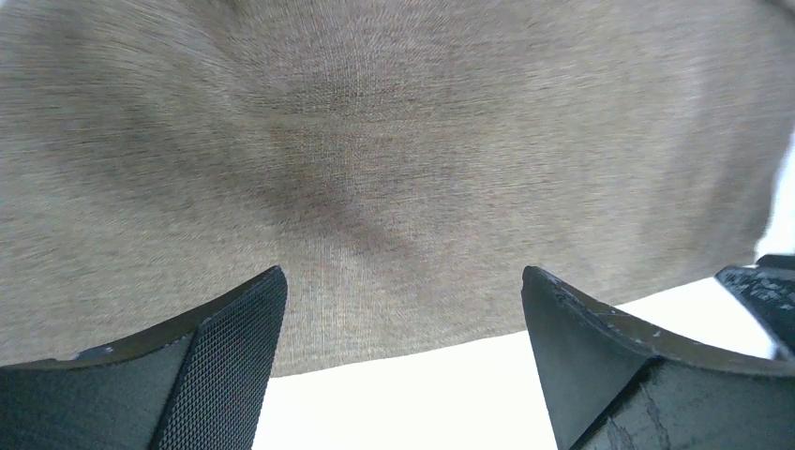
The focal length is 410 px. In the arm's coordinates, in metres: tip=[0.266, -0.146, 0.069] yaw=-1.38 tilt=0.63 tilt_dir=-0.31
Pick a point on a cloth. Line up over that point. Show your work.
Cloth: pixel (404, 147)
Spot straight below the gripper: (364, 227)
Offset right in the image: about 0.021 m
Offset up in the image: about 0.038 m
Image right, in the arm's axes = (cos(yaw), sin(yaw)) = (cos(-1.38), sin(-1.38)) = (0.190, -0.982)
Image up, in the arm's axes = (-sin(yaw), cos(yaw)) = (0.982, 0.190)
Move = offset right * image right + offset up * image up = 0.021 * (0.190, -0.982) + 0.038 * (0.982, 0.190) = (0.041, -0.013) m
Target = tip + move = (0.266, -0.146) + (0.041, -0.013) = (0.307, -0.159) m
Distance to move = sqrt(0.041^2 + (-0.013)^2) = 0.043 m
Lined up already (within 0.02 m)? 0.043 >= 0.02, so no
